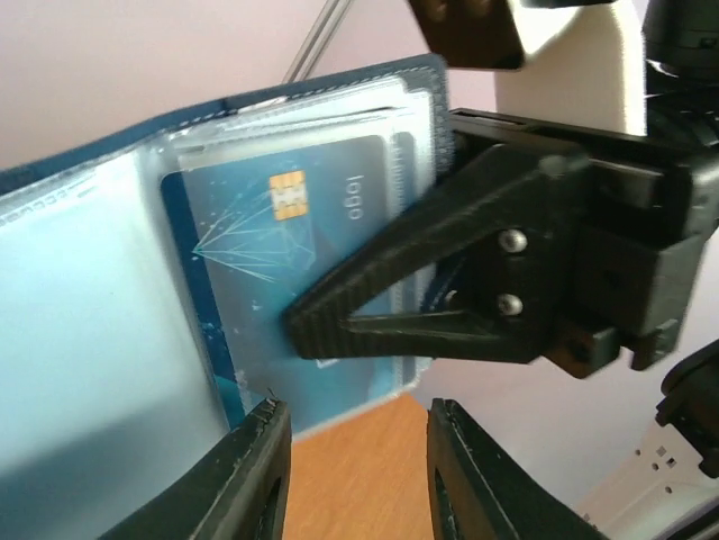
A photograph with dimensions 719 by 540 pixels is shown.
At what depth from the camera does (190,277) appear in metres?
0.102

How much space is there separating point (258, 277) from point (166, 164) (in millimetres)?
34

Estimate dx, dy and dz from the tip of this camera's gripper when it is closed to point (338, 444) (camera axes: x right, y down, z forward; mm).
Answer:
(-24, 209, 504)

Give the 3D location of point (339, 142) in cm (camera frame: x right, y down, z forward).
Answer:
(-0.4, -3.0, 10.8)

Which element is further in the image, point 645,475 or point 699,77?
point 645,475

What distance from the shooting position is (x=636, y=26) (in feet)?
0.368

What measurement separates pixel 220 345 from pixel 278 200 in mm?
40

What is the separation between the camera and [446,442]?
0.265 feet

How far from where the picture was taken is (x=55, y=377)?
0.301 ft

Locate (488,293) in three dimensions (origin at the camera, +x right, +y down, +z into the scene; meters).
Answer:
(0.039, 0.008, 0.131)

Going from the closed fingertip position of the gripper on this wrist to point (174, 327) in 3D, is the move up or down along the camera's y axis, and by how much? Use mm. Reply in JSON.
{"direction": "up", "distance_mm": 19}

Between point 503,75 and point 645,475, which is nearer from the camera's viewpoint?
point 503,75

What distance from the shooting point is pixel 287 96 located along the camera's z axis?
10.2cm

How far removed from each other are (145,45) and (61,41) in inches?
4.15

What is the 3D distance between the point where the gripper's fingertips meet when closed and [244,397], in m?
0.040

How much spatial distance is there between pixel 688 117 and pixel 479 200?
4.13 inches

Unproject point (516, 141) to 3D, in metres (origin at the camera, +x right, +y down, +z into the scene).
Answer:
(0.044, -0.035, 0.121)

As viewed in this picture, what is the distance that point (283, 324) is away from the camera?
0.391ft

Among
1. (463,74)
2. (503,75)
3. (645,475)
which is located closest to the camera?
(503,75)

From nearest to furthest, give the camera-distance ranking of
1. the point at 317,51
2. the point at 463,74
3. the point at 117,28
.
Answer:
the point at 117,28 → the point at 463,74 → the point at 317,51

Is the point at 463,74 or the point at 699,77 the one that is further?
the point at 463,74

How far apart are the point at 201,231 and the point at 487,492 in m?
0.076

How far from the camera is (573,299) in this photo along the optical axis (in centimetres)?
13.1

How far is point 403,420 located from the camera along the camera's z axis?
728mm

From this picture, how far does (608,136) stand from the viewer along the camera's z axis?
0.381 feet

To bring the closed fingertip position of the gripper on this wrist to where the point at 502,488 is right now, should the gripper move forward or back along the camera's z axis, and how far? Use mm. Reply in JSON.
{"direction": "back", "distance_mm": 36}

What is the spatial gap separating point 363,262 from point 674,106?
13.7cm
